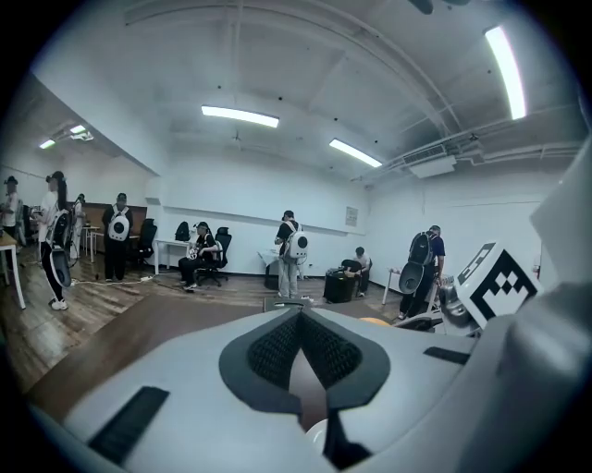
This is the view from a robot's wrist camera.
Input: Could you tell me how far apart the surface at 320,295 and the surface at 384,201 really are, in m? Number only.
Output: 3.56
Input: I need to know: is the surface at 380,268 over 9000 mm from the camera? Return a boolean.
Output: False
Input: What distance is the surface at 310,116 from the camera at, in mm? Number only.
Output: 2392
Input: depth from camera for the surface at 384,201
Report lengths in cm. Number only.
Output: 409
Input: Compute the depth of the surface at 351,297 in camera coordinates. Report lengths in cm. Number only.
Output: 273
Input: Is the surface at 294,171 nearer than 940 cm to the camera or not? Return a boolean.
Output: True
